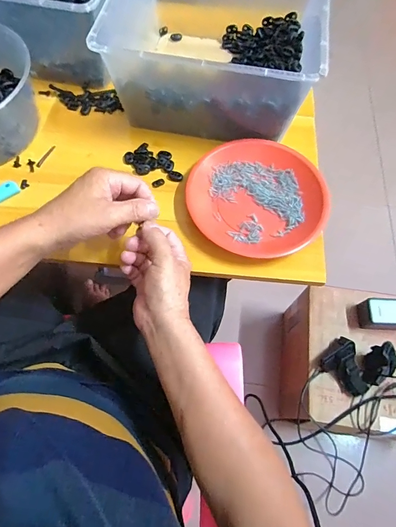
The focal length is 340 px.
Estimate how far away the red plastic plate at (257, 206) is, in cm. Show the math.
Endpoints: (185, 199), (329, 199)
True size ≈ 20.6 cm
Apparent size = 329 - 185 = 144 px
Distance = focal length * true size / apparent size = 340 * 20.6 / 144 = 48.6 cm
